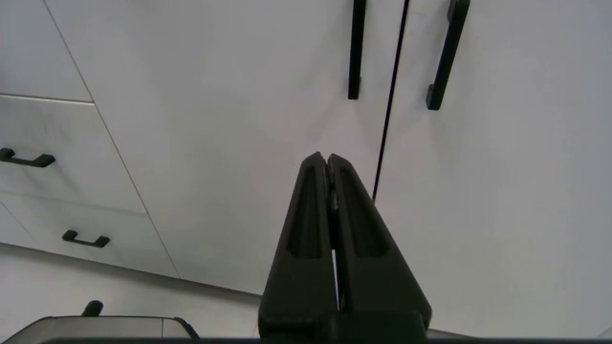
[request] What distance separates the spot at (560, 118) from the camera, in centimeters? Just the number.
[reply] 29.5
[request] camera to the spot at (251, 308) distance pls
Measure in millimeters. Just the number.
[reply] 736
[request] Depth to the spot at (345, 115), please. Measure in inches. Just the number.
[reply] 13.4
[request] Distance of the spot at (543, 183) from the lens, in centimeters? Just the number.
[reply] 34.4
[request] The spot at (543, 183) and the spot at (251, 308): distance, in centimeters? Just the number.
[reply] 63.2
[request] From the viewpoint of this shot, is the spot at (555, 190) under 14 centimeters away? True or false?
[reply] False
